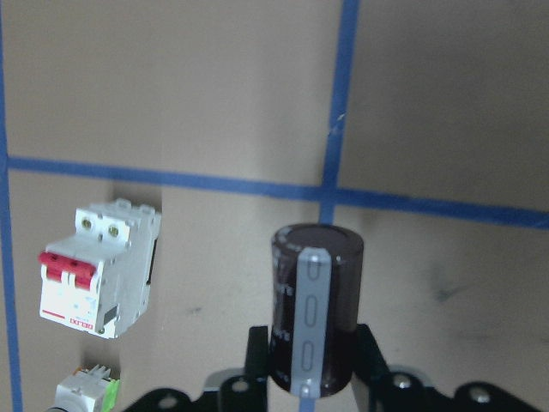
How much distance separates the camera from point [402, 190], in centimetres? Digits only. 24.2
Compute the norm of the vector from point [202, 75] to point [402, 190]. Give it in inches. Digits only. 5.6
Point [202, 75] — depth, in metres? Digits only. 0.249
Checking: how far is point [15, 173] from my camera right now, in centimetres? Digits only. 28.2
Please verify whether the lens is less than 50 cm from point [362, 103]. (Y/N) Y.
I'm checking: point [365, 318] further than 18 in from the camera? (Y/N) N.
